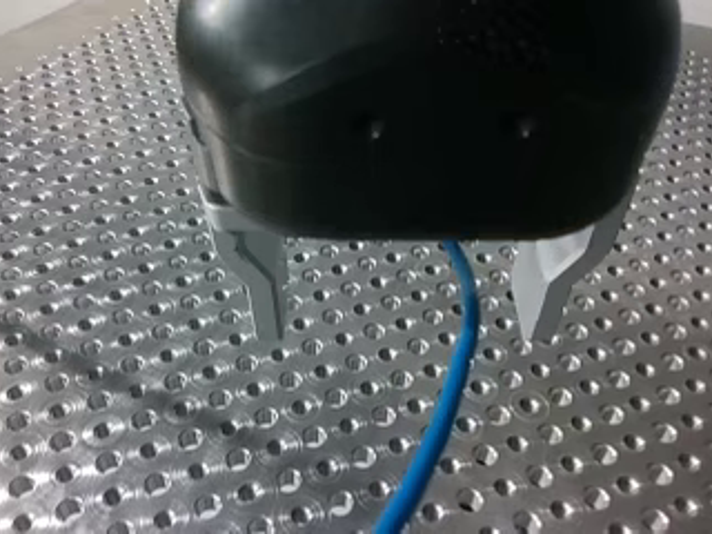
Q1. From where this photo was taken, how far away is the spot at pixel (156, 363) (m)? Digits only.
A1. 0.272

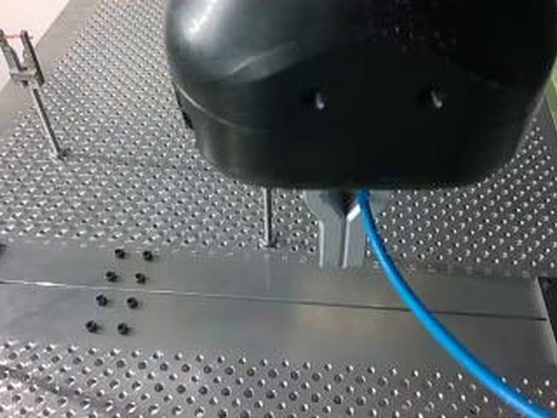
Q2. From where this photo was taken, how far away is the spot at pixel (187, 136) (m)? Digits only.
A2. 0.721

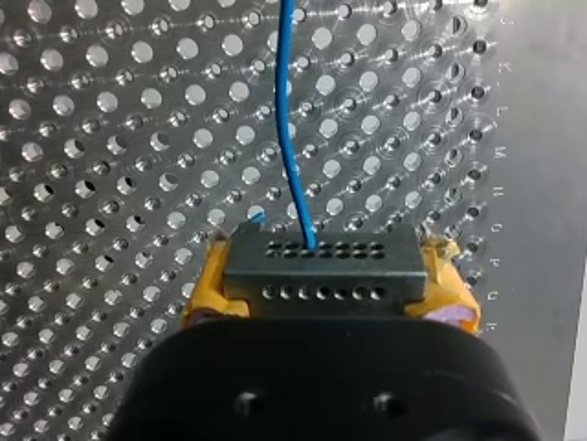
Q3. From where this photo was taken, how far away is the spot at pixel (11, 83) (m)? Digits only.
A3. 0.258

